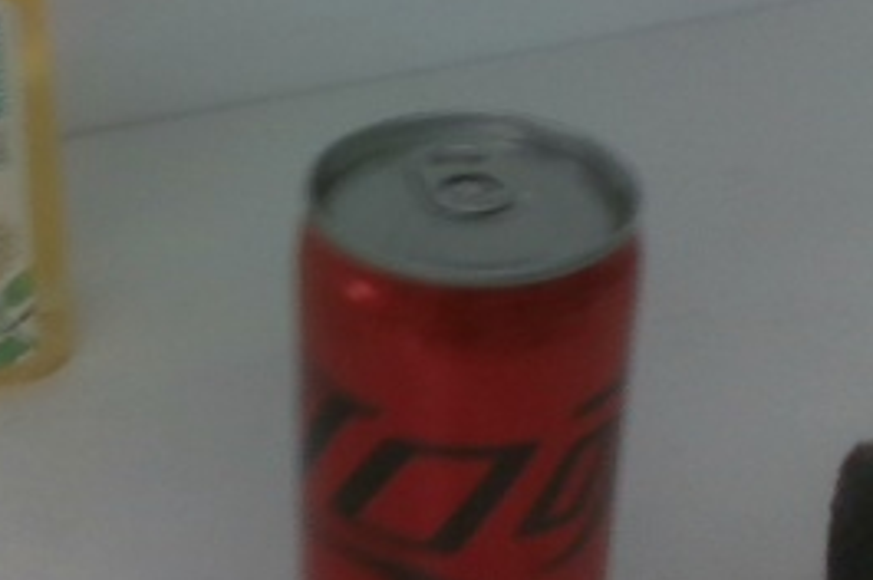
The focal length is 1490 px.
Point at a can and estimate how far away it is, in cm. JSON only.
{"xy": [469, 248], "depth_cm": 23.7}
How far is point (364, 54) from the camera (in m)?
0.640
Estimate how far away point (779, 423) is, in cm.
42.8
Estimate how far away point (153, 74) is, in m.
0.606
